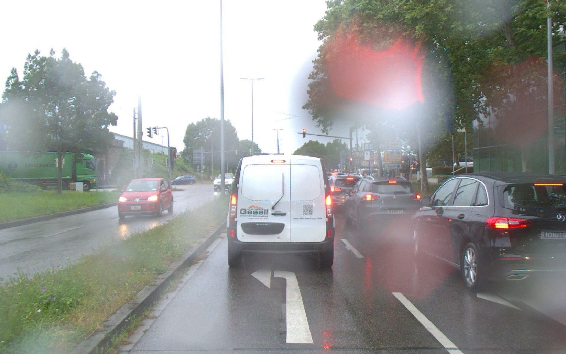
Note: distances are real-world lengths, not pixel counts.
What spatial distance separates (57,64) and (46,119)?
5275 mm

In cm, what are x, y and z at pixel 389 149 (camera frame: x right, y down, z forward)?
(897, -221, 4678)

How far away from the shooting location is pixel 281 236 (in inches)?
341

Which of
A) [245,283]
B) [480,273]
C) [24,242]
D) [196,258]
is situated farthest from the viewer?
[24,242]

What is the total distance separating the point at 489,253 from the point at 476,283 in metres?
0.65

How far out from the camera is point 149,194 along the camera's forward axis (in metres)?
22.2

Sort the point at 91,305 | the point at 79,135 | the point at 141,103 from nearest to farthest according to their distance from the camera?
the point at 91,305
the point at 79,135
the point at 141,103

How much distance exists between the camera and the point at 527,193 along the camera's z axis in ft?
22.2

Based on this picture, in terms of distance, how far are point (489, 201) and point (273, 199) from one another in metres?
3.20

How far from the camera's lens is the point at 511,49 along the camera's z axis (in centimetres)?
2012

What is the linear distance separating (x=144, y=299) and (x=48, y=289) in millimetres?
1211

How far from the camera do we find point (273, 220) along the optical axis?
8.65 meters

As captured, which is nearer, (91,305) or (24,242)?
(91,305)

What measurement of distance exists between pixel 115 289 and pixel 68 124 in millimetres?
30465

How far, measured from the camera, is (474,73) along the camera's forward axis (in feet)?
69.9

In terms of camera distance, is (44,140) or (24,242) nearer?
(24,242)

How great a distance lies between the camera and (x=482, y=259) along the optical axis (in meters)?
7.12

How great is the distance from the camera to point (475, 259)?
24.3 feet

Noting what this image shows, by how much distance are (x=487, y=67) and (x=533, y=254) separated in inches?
626

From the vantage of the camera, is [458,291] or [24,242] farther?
[24,242]

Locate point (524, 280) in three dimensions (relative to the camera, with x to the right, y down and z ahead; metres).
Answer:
(2.93, 1.20, 6.69)

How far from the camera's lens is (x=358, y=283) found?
8.11 metres

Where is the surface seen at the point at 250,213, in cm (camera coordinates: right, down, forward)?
(-51, 54, 870)
